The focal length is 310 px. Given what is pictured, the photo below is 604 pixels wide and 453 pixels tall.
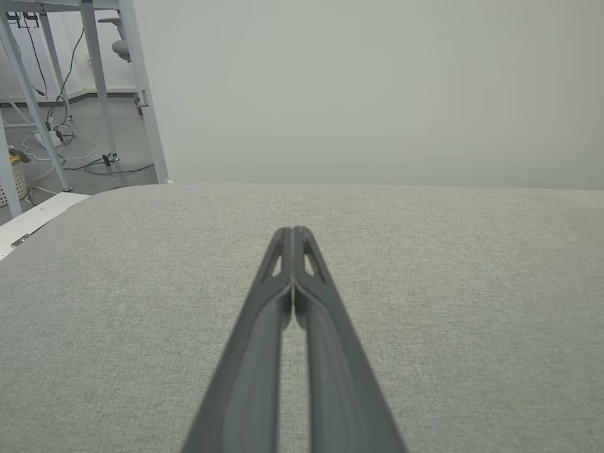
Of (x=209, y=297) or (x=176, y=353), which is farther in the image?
(x=209, y=297)

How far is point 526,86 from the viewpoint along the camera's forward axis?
0.599m

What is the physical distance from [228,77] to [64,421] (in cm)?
60.5

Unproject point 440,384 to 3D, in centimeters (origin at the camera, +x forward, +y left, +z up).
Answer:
(21.5, -9.4, -10.7)

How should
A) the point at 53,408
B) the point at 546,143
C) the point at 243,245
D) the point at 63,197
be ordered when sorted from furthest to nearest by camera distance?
the point at 63,197
the point at 546,143
the point at 243,245
the point at 53,408

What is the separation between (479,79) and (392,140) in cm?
19.1

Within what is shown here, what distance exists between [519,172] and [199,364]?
0.769 m

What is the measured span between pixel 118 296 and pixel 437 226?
346mm

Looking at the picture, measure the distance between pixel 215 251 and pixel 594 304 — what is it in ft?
1.152

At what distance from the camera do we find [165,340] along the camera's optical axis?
0.235 m

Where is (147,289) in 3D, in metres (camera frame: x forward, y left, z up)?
(0.277, 0.143, -0.058)

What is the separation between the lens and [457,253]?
325 millimetres

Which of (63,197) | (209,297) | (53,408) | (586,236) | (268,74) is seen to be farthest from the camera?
(63,197)

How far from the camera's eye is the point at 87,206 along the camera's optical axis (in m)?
0.426

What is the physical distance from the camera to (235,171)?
0.726 meters

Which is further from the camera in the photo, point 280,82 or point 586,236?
point 280,82

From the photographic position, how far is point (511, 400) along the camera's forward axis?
209 mm

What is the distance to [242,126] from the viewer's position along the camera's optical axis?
2.178 feet

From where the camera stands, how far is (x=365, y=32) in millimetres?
556

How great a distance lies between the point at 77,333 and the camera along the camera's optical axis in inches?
9.33

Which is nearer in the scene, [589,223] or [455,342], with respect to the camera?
[455,342]

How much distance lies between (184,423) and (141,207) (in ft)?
0.983

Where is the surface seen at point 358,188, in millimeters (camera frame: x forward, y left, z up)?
(462, -85, 58)
